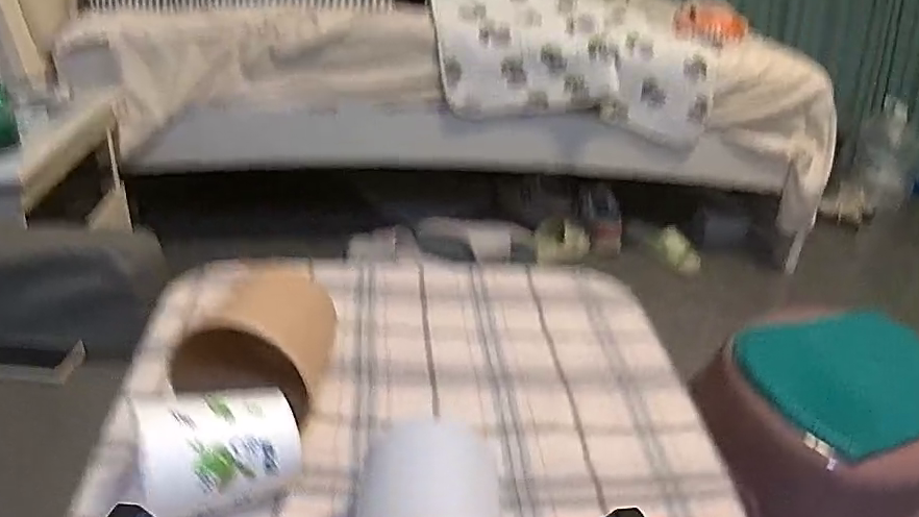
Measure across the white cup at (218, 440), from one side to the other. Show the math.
Physical size: about 5.9 cm
Edge pixels: (214, 393), (225, 508)
Size in pixels = sqrt((225 - 214)^2 + (508 - 393)^2) = 116 px
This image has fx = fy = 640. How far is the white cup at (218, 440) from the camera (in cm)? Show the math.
Depth = focal length * physical size / size in pixels = 640 * 5.9 / 116 = 32.6 cm
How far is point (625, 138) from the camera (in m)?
1.382
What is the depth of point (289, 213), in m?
1.702
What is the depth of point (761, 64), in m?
1.284
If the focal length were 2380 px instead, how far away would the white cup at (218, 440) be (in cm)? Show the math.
Depth = focal length * physical size / size in pixels = 2380 * 5.9 / 116 = 121.1 cm
